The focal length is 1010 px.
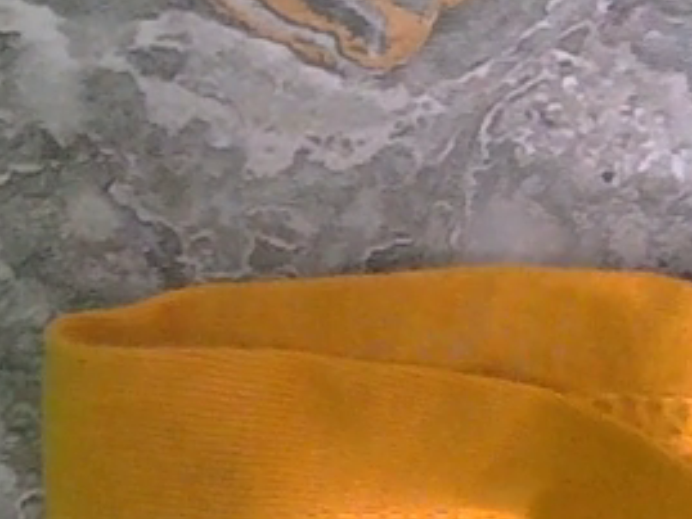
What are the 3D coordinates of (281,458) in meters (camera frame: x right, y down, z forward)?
(-0.006, 0.017, 0.090)

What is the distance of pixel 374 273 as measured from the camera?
9.8cm

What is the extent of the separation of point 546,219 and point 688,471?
2.8 cm

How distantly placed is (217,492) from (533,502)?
31 millimetres

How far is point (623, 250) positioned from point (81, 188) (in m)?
0.055

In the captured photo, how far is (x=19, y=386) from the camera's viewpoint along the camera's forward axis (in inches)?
3.53

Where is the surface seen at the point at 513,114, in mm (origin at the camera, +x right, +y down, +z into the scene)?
(16, -14, 98)

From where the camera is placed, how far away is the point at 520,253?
0.102 meters

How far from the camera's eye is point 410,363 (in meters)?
0.096

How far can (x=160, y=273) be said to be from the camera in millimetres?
91

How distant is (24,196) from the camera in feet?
0.281

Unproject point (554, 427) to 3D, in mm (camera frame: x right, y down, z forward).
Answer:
(19, 16, 98)

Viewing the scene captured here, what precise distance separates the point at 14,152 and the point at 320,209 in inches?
1.11

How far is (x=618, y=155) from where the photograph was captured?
0.337ft

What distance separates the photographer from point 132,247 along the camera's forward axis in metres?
0.090

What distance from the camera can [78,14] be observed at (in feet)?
0.274
